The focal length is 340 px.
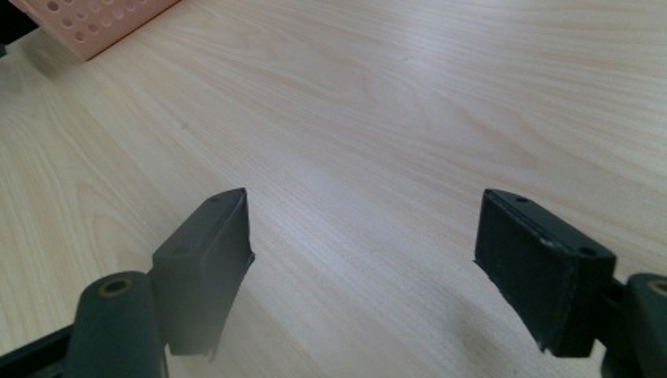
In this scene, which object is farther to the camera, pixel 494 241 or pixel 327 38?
pixel 327 38

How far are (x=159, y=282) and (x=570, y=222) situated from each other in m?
0.15

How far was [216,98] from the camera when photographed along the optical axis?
10.13 inches

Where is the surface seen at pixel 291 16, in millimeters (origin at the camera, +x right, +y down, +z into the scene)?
(-37, -154, 305)

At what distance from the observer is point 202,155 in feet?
0.73

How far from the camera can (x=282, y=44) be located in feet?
0.92

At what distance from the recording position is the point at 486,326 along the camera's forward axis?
0.413ft

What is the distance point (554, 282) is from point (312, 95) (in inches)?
7.51

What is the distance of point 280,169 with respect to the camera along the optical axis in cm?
19.8

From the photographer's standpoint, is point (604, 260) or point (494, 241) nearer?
point (604, 260)

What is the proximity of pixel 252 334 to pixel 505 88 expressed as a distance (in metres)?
0.18

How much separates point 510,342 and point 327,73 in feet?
0.64

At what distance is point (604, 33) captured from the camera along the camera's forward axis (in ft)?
0.65

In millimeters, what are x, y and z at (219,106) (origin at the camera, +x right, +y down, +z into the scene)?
(-83, -60, 250)

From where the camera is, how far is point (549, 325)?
0.07m

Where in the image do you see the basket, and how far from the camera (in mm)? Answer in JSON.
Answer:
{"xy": [96, 24], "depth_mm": 347}

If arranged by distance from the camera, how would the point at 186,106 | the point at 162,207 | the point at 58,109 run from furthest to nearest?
the point at 58,109, the point at 186,106, the point at 162,207

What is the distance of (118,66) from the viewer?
0.33 m
